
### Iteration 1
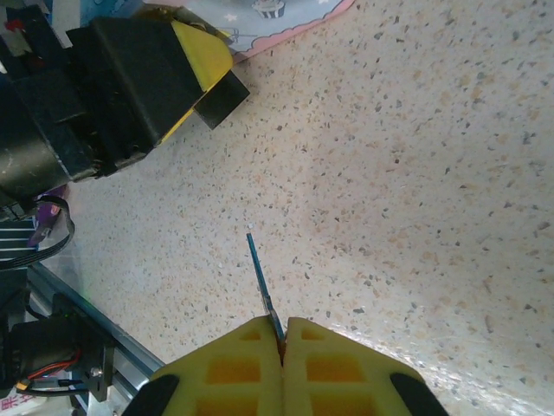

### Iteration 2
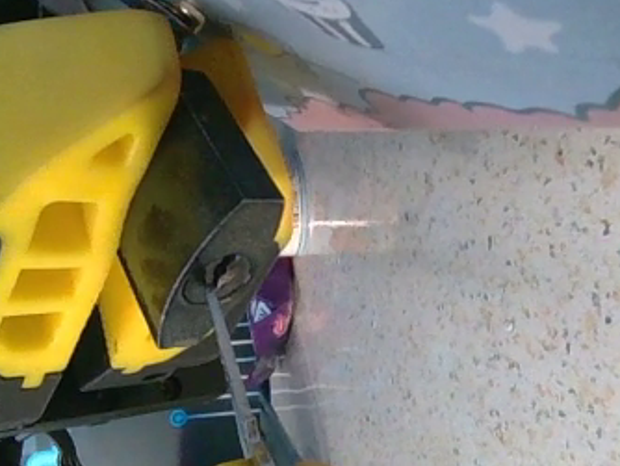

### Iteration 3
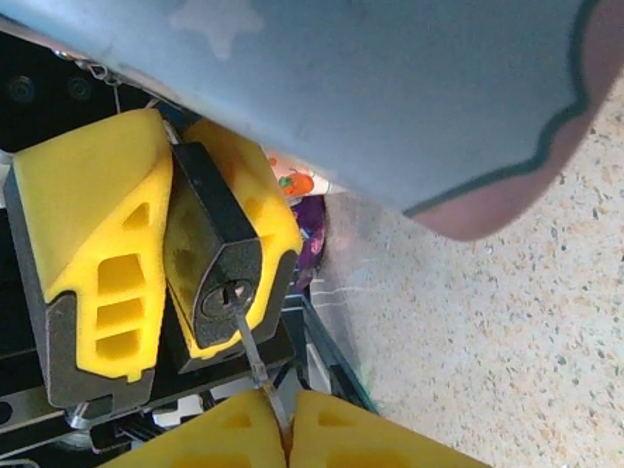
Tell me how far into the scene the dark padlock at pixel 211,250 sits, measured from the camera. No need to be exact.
The camera is 0.10 m from the dark padlock at pixel 211,250.

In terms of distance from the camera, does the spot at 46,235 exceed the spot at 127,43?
yes

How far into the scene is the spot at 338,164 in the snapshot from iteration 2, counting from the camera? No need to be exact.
I'd estimate 0.40 m.

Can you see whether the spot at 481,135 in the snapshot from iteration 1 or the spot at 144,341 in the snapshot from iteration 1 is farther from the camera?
The spot at 144,341 in the snapshot from iteration 1 is farther.

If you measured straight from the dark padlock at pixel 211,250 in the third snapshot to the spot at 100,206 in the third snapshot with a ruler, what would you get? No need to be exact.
I get 0.02 m.

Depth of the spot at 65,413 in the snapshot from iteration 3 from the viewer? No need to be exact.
It's roughly 0.14 m from the lens.

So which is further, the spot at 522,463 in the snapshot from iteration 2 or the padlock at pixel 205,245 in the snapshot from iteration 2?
I think the spot at 522,463 in the snapshot from iteration 2.

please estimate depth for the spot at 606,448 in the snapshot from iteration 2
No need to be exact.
0.17 m or so.

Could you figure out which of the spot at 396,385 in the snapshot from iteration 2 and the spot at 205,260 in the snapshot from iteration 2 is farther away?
The spot at 396,385 in the snapshot from iteration 2, by depth.

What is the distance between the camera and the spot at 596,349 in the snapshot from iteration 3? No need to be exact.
It's 0.17 m away.

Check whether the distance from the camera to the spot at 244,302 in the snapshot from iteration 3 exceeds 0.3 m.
no

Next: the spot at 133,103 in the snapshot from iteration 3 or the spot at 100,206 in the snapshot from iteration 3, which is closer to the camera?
I'd say the spot at 100,206 in the snapshot from iteration 3.

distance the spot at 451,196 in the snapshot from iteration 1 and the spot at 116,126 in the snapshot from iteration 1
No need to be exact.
~0.15 m

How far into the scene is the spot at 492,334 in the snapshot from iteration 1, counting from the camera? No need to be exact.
Roughly 0.12 m.

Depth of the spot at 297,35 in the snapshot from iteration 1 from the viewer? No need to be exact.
Depth: 0.19 m.

